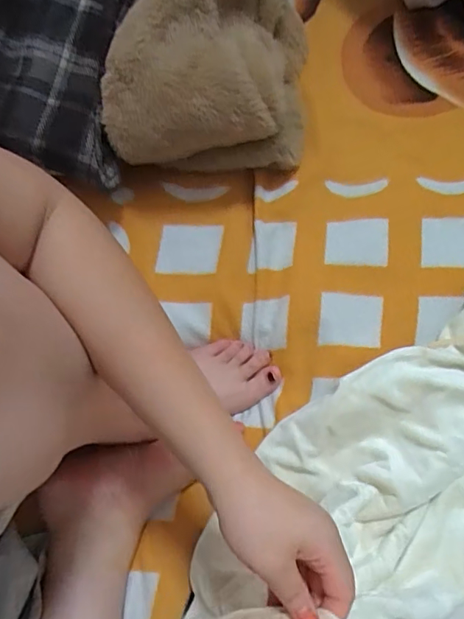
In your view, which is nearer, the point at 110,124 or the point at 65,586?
the point at 65,586

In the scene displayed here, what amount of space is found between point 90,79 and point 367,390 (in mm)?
412

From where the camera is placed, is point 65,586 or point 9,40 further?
point 9,40

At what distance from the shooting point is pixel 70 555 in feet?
1.482

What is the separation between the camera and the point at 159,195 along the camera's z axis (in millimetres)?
567

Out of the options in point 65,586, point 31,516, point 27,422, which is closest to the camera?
point 27,422

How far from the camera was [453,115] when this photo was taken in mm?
574

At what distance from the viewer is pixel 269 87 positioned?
46.3cm

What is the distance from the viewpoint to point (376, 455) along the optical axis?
18.22 inches

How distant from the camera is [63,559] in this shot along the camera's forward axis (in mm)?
450

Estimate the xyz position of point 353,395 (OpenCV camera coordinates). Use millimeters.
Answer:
(115, 80, 457)

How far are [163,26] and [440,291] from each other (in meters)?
0.383

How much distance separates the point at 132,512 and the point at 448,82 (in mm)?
609

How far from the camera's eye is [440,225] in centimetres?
53.6

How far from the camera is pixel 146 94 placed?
0.473m

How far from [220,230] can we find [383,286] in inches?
7.39

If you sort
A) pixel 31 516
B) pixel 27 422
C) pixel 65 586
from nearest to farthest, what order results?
1. pixel 27 422
2. pixel 65 586
3. pixel 31 516

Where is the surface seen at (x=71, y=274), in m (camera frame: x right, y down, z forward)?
(-0.097, -0.021, 0.309)

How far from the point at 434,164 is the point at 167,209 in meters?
0.306

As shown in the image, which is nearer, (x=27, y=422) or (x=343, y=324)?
(x=27, y=422)

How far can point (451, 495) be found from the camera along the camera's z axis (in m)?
0.439

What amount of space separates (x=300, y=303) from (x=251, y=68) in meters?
0.231

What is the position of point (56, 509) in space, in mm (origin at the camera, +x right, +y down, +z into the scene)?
(-159, 183, 462)
